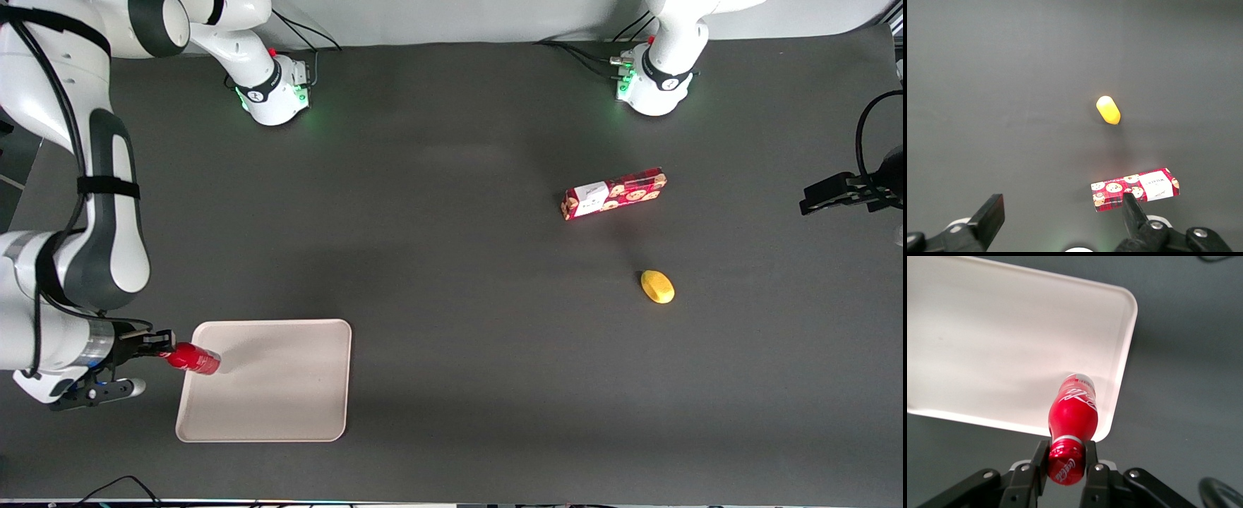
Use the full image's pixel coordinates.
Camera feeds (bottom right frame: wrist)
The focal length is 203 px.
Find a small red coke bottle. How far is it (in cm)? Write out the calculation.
Location: (1073, 415)
Edge pixels: (1049, 429), (1095, 429)
Size in pixels = 1095 − 1049 = 46 px
Real size ≈ 4.0 cm
Distance from the camera = focal length × real size / size in pixels = 203 × 4.0 / 46 = 17.7 cm
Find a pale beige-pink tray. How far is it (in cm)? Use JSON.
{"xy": [986, 344], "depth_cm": 32.5}
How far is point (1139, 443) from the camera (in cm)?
37.4
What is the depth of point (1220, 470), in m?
0.393
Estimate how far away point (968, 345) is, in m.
0.325
